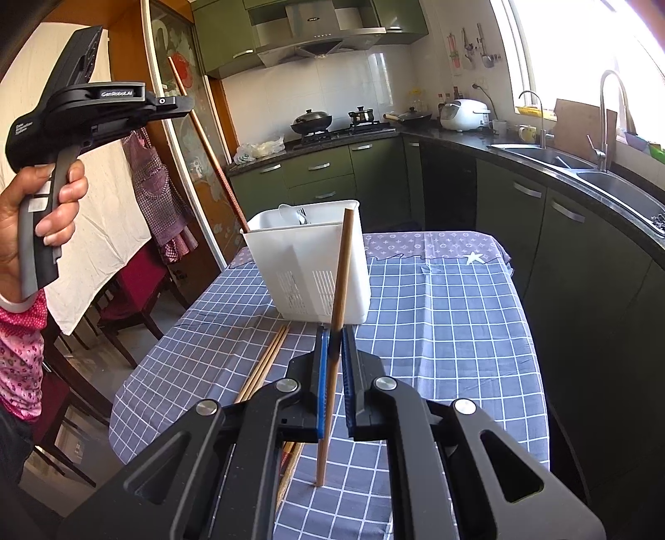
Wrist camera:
Verify: point <431, 67> has smaller depth from the camera than point <376, 72>. Reply YES or NO. YES
Is the separation between point <351, 410> and the camera under 0.1m? Reply YES or NO. YES
Which is the more faraway one, point <201, 73> or point <390, 411>? point <201, 73>
depth of point <450, 268>
Round it. 0.4m
Need depth of point <337, 74> from the camera. Round it. 1.7m
Distance of point <201, 73> relative to point <450, 268>? Round it. 2.1m
